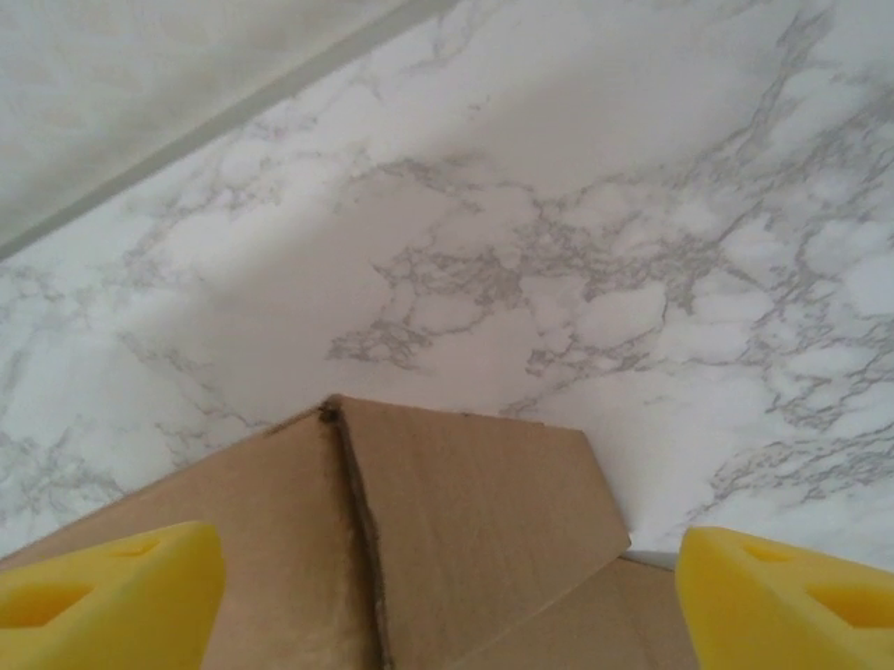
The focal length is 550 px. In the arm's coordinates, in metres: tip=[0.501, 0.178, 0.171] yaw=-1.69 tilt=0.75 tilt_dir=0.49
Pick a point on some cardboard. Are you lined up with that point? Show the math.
Cardboard: at (401, 538)
Where the gripper would land if lowered straight down: (627, 481)
Offset right in the image ≈ -0.012 m
Offset up in the image ≈ 0.001 m
Image right, in the arm's axes = (cos(yaw), sin(yaw)) = (cos(-1.69), sin(-1.69)) = (-0.119, -0.993)
Image up, in the arm's axes = (-sin(yaw), cos(yaw)) = (0.993, -0.119)
Move = offset right × image right + offset up × image up = -0.012 × (-0.119, -0.993) + 0.001 × (0.993, -0.119) = (0.002, 0.012) m
New position = tip + move = (0.501, 0.178) + (0.002, 0.012) = (0.503, 0.190) m
Length of the move = √(0.002² + 0.012²) = 0.012 m
Lined up (within 0.02 m)? 0.012 < 0.02, so yes
